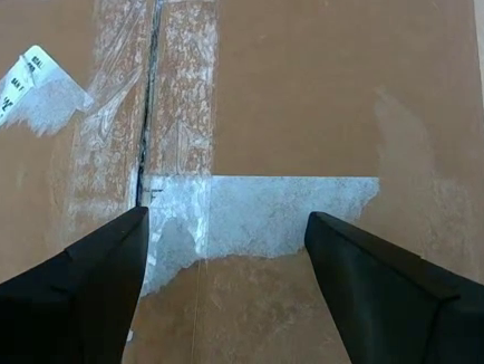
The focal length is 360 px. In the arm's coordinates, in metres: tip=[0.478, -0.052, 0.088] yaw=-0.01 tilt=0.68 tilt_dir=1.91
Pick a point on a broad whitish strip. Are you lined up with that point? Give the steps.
Broad whitish strip: pixel (265, 218)
Where the gripper would land if it went straight down: (235, 232)
Offset right in the picture ≈ 0.010 m
Offset up in the picture ≈ 0.004 m
Picture right, in the arm's axes = (cos(yaw), sin(yaw)) = (cos(-0.01), sin(-0.01)) = (1.000, -0.010)
Picture up, in the arm's axes = (-sin(yaw), cos(yaw)) = (0.010, 1.000)
Move = offset right × picture right + offset up × picture up = 0.010 × (1.000, -0.010) + 0.004 × (0.010, 1.000) = (0.010, 0.004) m
New position = tip + move = (0.478, -0.052) + (0.010, 0.004) = (0.488, -0.048) m
Length of the move = √(0.010² + 0.004²) = 0.011 m
Lined up (within 0.02 m)? 0.011 < 0.02, so yes
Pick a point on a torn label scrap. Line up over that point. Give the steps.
Torn label scrap: pixel (27, 94)
Where the gripper would land if it went straight down: (235, 232)
Offset right in the picture ≈ -0.077 m
Offset up in the picture ≈ 0.053 m
Picture right, in the arm's axes = (cos(yaw), sin(yaw)) = (cos(-0.01), sin(-0.01)) = (1.000, -0.010)
Picture up, in the arm's axes = (-sin(yaw), cos(yaw)) = (0.010, 1.000)
Move = offset right × picture right + offset up × picture up = -0.077 × (1.000, -0.010) + 0.053 × (0.010, 1.000) = (-0.076, 0.054) m
New position = tip + move = (0.478, -0.052) + (-0.076, 0.054) = (0.402, 0.002) m
Length of the move = √((-0.076)² + 0.054²) = 0.093 m
Lined up before the move (within 0.02 m)? 0.093 ≥ 0.02, so no
